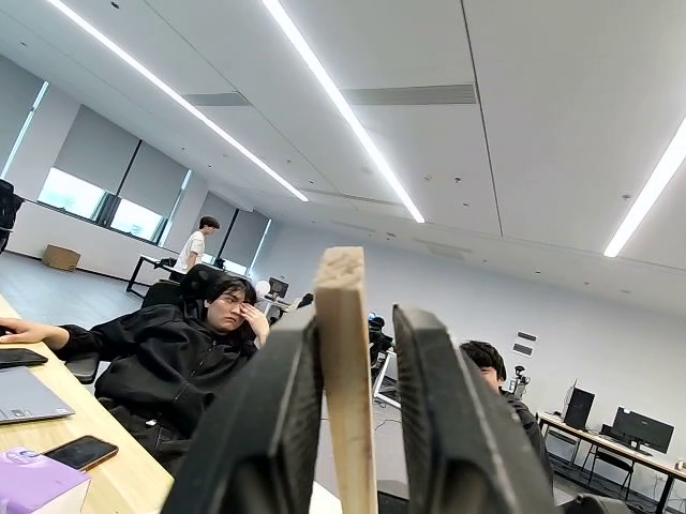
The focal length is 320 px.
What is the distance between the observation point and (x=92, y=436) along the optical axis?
633 millimetres

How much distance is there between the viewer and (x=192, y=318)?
1341 mm

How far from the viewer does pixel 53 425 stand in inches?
24.73

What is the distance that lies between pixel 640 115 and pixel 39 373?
288.4 centimetres

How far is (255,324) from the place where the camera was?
133.8 centimetres

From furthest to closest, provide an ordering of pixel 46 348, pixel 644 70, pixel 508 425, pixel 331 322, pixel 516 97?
pixel 516 97 → pixel 644 70 → pixel 46 348 → pixel 331 322 → pixel 508 425

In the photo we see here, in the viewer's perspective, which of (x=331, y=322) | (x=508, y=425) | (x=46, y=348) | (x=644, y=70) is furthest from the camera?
(x=644, y=70)

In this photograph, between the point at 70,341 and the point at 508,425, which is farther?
the point at 70,341

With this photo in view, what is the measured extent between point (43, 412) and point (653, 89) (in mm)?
2744

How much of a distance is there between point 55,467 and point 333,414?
586 mm

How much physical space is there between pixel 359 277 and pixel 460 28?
7.460 ft

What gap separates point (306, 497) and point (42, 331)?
4.199 ft

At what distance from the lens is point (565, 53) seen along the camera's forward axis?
1699 mm

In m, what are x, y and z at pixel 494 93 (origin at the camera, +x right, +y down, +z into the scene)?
(0.901, -1.211, 2.087)

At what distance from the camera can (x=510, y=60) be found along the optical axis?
185.4cm

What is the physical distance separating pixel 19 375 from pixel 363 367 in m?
1.021

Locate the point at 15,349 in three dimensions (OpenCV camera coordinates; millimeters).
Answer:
(-881, 175, 835)

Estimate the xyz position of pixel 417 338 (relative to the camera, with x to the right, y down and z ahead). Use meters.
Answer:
(0.014, 0.013, 0.071)

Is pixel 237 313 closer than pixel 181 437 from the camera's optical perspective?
No

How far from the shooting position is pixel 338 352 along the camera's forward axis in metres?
0.087

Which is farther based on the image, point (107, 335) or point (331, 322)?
point (107, 335)

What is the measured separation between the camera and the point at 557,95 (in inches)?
76.26

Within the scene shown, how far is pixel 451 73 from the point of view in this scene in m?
2.064
